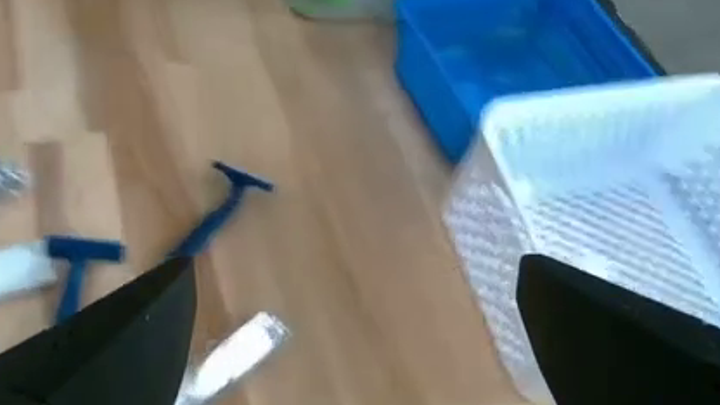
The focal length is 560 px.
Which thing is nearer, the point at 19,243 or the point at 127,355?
the point at 127,355

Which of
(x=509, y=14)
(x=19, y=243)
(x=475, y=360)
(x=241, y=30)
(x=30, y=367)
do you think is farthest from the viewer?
(x=509, y=14)

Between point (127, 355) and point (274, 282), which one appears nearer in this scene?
point (127, 355)

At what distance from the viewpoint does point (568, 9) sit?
43.0cm

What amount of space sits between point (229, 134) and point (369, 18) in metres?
0.150

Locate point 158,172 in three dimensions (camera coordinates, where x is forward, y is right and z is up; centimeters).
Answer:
(31.9, -11.8, 1.8)

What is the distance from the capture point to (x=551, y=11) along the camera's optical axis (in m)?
0.436

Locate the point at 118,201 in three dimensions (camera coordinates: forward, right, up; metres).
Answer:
(0.304, -0.135, 0.000)

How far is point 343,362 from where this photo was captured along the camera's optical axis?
29.4cm

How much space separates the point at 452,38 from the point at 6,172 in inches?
12.09

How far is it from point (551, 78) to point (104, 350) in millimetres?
432

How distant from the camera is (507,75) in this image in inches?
17.02

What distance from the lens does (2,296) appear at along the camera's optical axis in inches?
10.37

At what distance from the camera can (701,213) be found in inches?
15.14

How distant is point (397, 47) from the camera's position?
1.273ft

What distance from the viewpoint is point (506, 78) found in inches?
16.97

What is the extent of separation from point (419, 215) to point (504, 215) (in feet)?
0.263

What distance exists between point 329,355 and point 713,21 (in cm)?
238.0

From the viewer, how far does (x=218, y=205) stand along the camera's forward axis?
0.319m

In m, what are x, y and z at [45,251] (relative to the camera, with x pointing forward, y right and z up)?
(0.277, -0.161, -0.025)

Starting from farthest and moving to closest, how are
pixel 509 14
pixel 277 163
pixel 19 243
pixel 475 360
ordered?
pixel 509 14, pixel 277 163, pixel 475 360, pixel 19 243

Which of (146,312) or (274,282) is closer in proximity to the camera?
(146,312)

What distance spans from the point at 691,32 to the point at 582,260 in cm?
210.1
